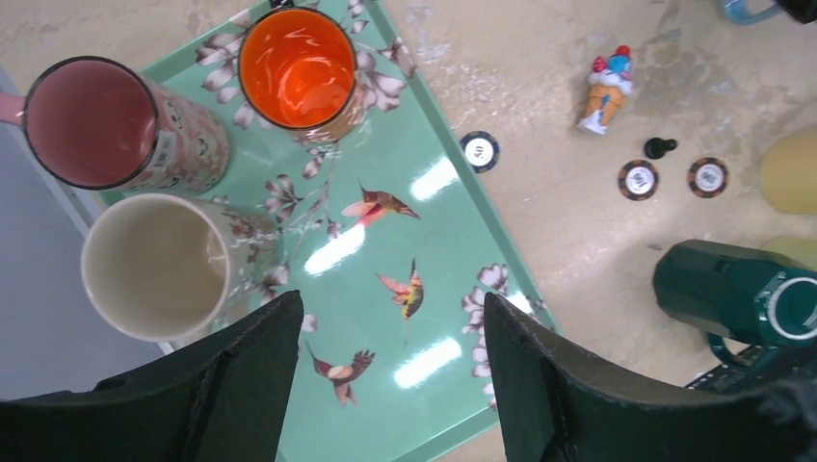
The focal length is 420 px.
If this photo were mirrored top-to-bottom, would the coral-patterned mug seen at x=120, y=135 appear on the right or left of the orange mug seen at x=304, y=91?
Answer: Left
Is the x-value of the orange mug seen at x=304, y=91 larger than that of the coral-patterned mug seen at x=120, y=135 in the image?
Answer: Yes
